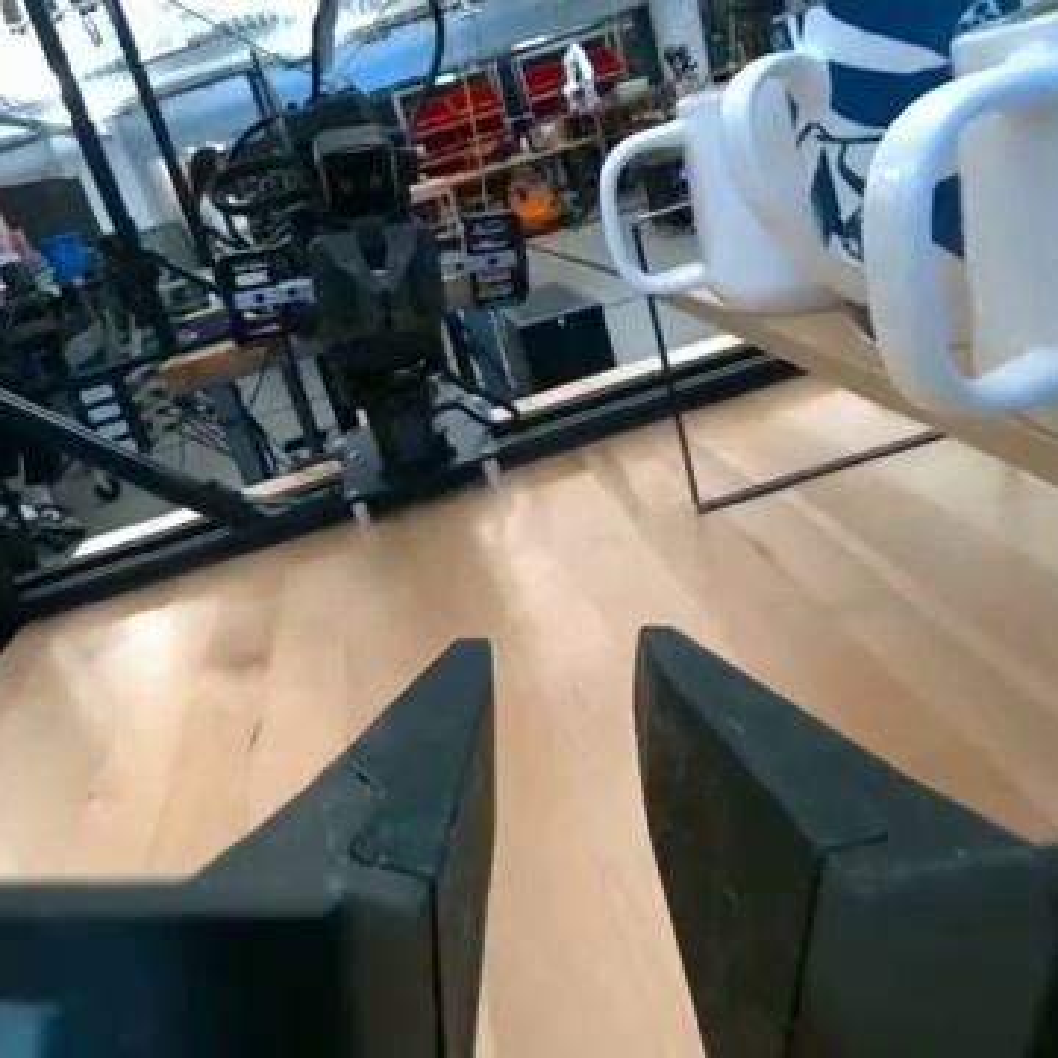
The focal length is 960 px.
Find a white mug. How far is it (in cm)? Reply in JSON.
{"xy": [747, 268], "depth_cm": 38.0}
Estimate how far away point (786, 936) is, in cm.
6.7
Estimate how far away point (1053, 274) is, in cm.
18.9
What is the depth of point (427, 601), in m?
0.590
